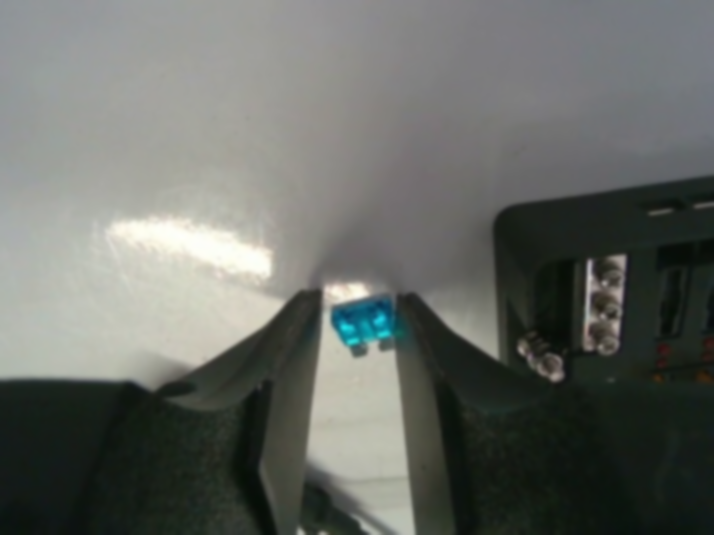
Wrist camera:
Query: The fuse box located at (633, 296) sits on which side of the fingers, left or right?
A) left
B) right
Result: B) right
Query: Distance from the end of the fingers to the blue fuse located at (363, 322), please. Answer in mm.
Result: 8 millimetres
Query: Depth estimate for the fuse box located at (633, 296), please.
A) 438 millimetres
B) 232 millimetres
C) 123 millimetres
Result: C) 123 millimetres
